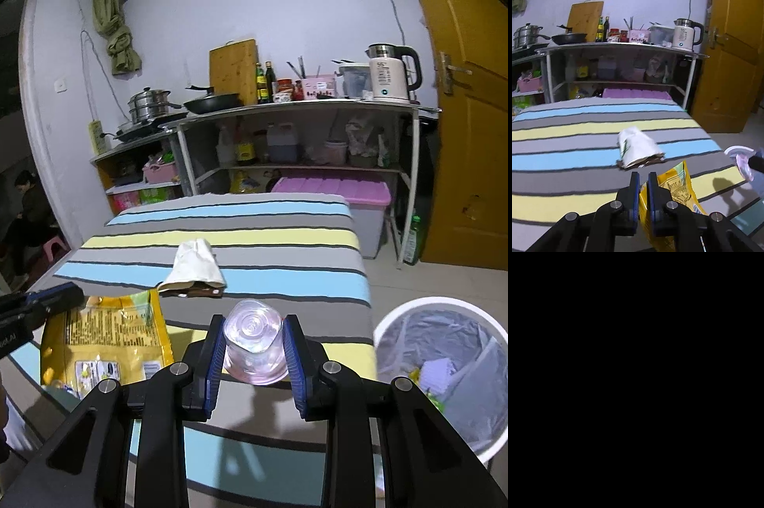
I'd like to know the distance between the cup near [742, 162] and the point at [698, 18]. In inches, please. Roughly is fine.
60 inches
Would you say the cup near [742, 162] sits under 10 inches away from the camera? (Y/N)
Y
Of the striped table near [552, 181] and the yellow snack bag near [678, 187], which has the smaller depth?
the yellow snack bag
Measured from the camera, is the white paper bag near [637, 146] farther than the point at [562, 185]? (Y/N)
Y
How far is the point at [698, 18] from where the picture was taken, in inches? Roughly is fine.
42 inches
